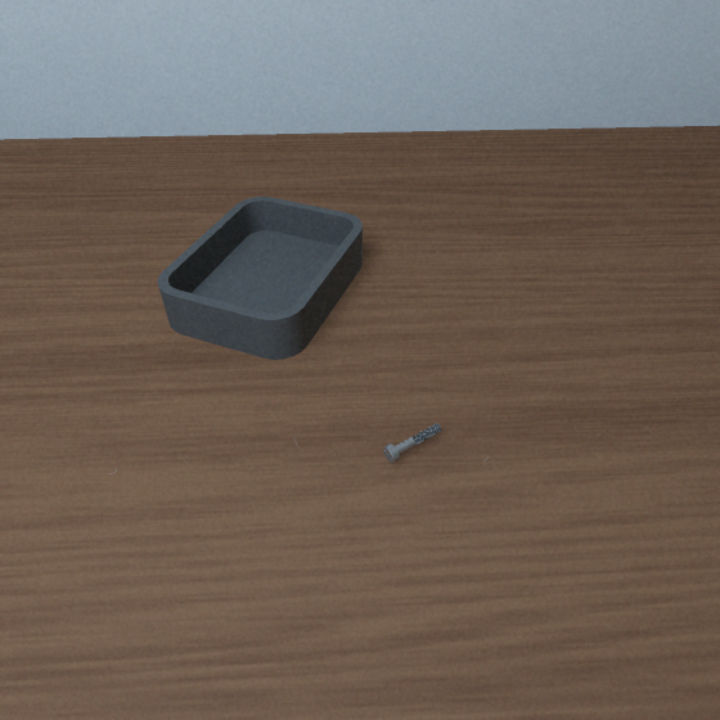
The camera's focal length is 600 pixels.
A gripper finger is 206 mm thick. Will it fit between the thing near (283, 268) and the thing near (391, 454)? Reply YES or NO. NO.
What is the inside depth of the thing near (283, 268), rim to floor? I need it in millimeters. 29
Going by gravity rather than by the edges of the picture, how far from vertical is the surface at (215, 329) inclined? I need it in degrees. 0
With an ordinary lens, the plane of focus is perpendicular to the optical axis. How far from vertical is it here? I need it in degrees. 43
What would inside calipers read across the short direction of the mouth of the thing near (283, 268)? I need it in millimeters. 101
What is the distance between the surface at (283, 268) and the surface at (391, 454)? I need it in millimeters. 212
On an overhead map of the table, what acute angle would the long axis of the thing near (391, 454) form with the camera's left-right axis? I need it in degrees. 34
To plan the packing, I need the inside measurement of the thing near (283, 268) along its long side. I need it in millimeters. 137
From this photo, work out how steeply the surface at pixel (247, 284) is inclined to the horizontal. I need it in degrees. 0
